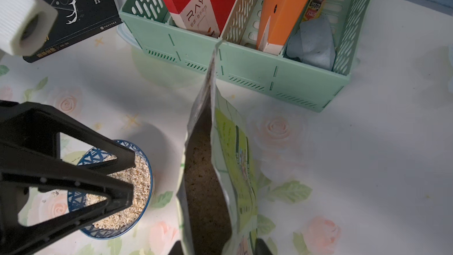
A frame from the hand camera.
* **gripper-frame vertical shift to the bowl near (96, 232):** 0.132 m down
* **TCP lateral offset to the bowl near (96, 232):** 0.155 m left
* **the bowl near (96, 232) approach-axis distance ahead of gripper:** 0.111 m
